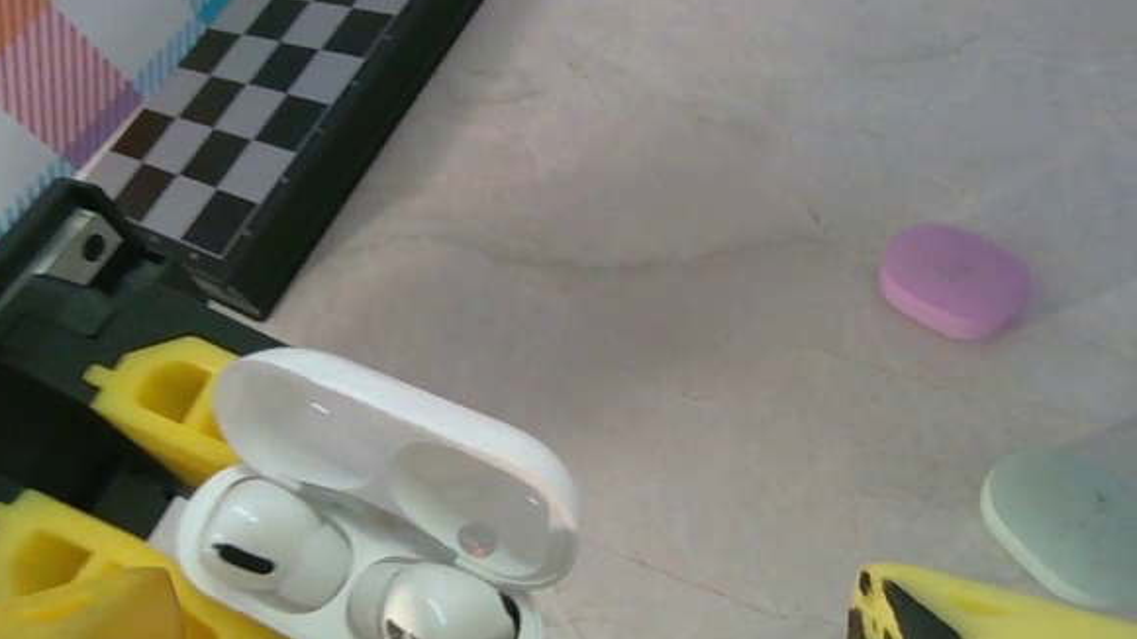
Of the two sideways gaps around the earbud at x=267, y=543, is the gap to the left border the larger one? No.
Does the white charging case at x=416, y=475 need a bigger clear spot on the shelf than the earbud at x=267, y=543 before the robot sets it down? Yes.
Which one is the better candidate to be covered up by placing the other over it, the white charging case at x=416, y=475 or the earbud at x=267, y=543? The earbud.
